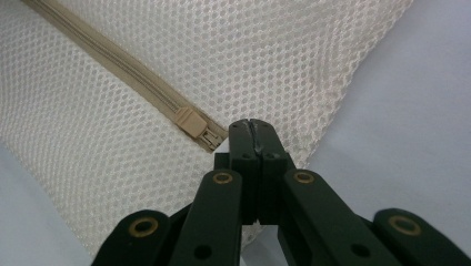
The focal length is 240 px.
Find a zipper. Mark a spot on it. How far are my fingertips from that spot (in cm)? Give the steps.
Where the fingertips would meet: at (254, 146), depth ≈ 11.2 cm
Zipper: at (193, 122), depth ≈ 10.0 cm
Ahead = object depth − fingertip depth = 10.0 − 11.2 = -1.2 cm
Right of the fingertips ≈ -2.6 cm
Down from the fingertips ≈ -1.1 cm
Total distance = √(ahead² + right² + down²) = √((-1.2)² + (-2.6)² + (-1.1)²) = 3.1 cm
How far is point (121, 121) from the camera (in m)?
0.106
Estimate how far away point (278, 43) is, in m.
0.103
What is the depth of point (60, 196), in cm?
10.2
